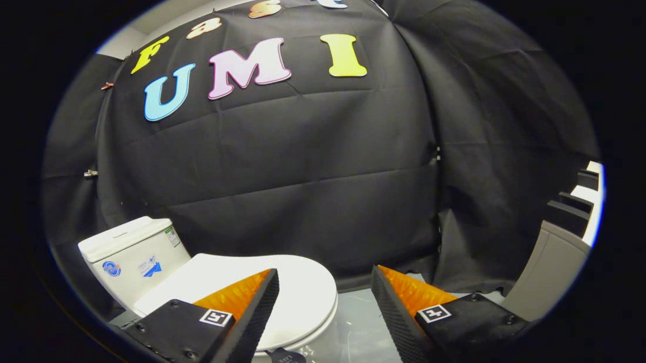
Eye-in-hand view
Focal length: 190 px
depth from camera for pixel x=359, y=139
Tell me briefly.
Answer: The estimated depth of pixel x=359, y=139 from the camera is 73.5 cm.
is pixel x=384, y=262 further away than 200 cm from cam
(Y/N)
Answer: N
How far is pixel x=312, y=133 from where the picture was taken? Tell me briefly.
Answer: The distance from the camera to pixel x=312, y=133 is 71.6 cm.
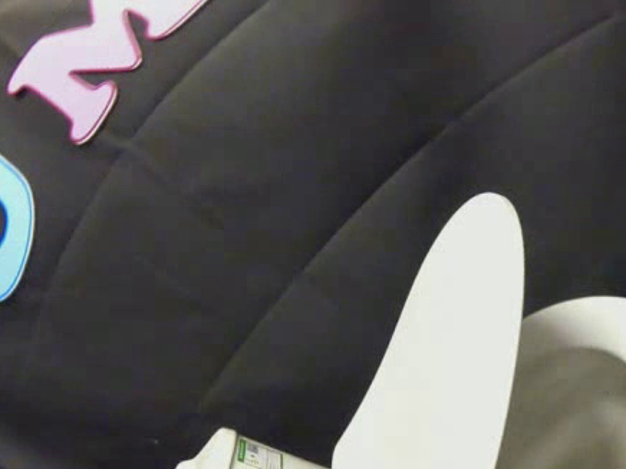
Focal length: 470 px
depth from camera for pixel x=283, y=39
Tell me briefly.
Answer: The estimated depth of pixel x=283, y=39 from the camera is 65.8 cm.
is pixel x=435, y=200 further away than 41 cm from cam
(Y/N)
Answer: Y
How far is pixel x=309, y=426 from where the picture was taken? Tell me briefly.
Answer: The distance from the camera to pixel x=309, y=426 is 81.1 cm.
